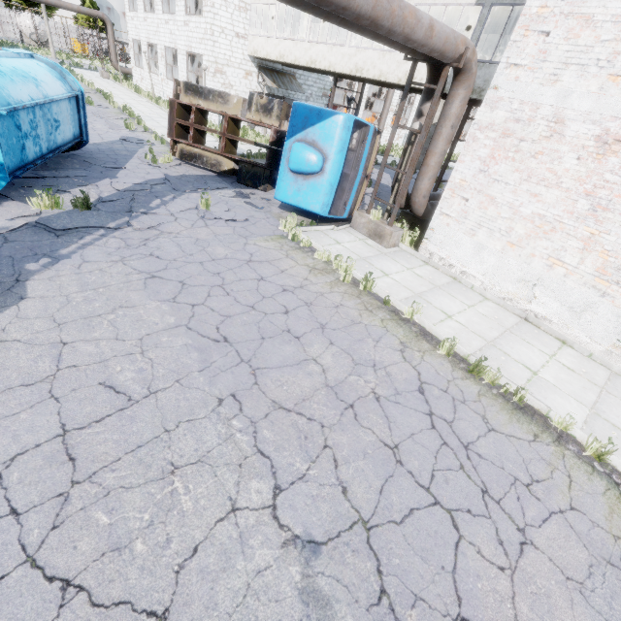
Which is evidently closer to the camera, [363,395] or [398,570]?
[398,570]

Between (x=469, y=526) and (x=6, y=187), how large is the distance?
12.4 meters

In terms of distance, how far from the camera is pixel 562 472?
4.49 meters

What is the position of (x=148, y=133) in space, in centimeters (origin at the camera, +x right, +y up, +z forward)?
(-859, 941, 1650)

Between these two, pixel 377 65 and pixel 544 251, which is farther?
pixel 377 65

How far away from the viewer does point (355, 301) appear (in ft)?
23.3

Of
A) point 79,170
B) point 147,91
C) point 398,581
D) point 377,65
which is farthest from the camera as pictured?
point 147,91

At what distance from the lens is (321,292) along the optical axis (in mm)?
7129

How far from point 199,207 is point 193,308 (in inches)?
202

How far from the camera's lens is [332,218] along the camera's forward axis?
37.2 feet

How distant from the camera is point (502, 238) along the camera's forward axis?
8.11 m

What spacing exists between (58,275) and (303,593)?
639cm

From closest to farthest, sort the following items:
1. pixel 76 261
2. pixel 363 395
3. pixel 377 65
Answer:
pixel 363 395
pixel 76 261
pixel 377 65

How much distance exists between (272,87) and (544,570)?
2798cm

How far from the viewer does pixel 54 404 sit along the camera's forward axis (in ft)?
12.6

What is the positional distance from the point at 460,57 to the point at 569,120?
2940 millimetres

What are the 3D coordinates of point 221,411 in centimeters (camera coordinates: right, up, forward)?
(-120, -137, 419)

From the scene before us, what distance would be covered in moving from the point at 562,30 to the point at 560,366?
6.93 m

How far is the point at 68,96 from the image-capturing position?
9.66 meters

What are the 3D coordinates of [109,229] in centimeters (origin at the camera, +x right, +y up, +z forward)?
(-488, 197, 753)

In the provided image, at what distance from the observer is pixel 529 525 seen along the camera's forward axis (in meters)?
3.78

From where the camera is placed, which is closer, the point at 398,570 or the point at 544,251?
the point at 398,570

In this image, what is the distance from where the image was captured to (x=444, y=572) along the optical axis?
3215 millimetres
